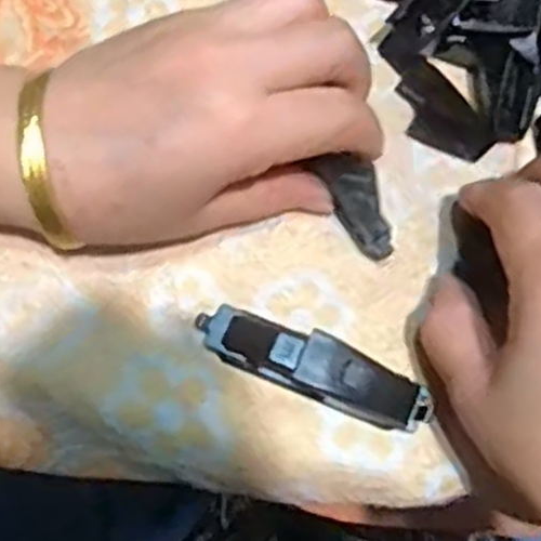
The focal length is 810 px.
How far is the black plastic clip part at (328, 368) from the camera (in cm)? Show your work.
Endpoints: (198, 315), (431, 413)
True size ≈ 8.5 cm
Apparent size = √((431 - 198)² + (413 - 315)²) = 253 px
Distance = focal length · true size / apparent size = 810 · 8.5 / 253 = 27.2 cm
